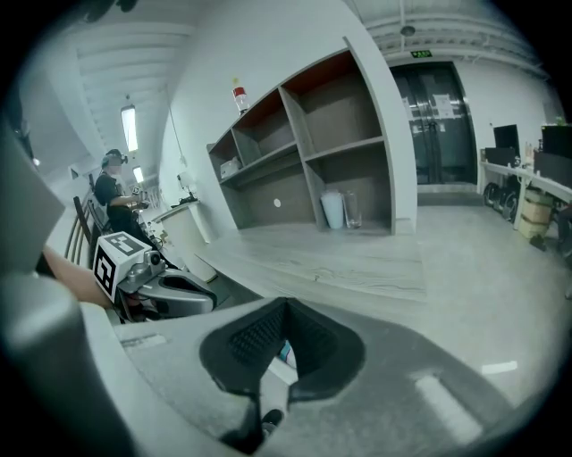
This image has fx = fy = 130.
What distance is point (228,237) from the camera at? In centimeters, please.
81.6 centimeters
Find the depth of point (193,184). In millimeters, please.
1344 millimeters
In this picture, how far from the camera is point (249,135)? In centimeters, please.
59.2 centimeters
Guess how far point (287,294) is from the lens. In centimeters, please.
28.3 centimeters
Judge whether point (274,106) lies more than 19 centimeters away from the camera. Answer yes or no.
Yes
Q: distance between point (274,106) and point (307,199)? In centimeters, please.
43.5 centimeters
